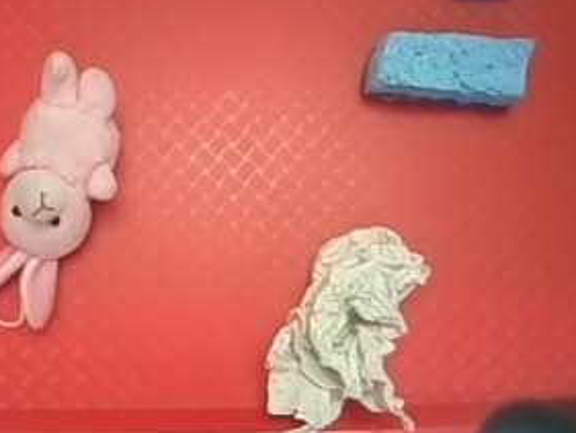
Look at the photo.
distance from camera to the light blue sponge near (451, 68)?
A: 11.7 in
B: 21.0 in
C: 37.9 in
A
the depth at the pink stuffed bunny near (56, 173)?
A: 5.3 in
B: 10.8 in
B
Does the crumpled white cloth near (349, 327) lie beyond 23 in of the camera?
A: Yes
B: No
B
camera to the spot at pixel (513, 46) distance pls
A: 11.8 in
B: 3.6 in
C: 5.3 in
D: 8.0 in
A
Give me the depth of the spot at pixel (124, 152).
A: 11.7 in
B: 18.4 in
A
